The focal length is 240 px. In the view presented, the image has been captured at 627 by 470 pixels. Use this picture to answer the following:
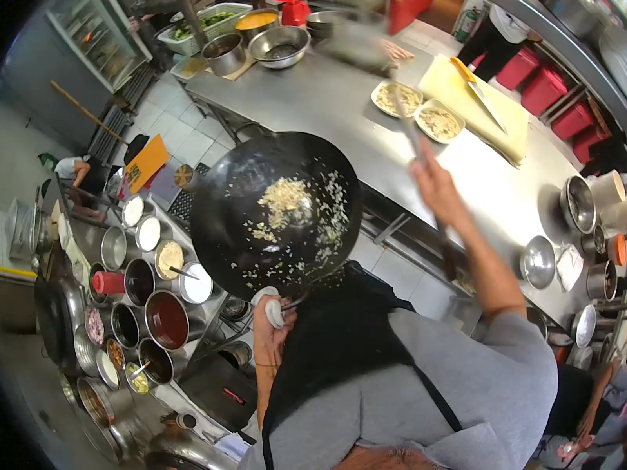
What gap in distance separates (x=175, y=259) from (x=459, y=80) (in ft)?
3.677

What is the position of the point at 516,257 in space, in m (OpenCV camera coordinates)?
(0.582, 0.074, 0.514)

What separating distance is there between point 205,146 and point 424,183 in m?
1.688

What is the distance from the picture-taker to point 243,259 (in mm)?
589

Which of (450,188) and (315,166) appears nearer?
(450,188)

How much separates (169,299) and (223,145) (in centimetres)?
127.2

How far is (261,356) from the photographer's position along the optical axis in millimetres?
422

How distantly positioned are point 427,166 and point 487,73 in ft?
6.338

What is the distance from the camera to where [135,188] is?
3.904 feet

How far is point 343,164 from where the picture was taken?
1.892 feet

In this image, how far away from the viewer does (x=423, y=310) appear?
1324 mm

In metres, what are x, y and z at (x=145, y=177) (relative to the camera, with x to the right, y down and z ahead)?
(-1.052, -0.340, 1.200)

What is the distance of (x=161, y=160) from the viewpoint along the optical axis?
1.201 m

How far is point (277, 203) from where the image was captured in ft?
2.167

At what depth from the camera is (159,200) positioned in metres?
1.502

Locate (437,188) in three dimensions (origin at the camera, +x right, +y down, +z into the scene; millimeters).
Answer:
(190, -71, 333)

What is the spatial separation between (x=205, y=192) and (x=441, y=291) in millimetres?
1299

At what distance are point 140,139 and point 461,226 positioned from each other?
91.69 inches

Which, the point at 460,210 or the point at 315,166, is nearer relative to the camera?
the point at 460,210

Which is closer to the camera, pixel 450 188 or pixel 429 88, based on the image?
pixel 450 188

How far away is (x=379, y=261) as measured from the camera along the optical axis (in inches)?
54.83
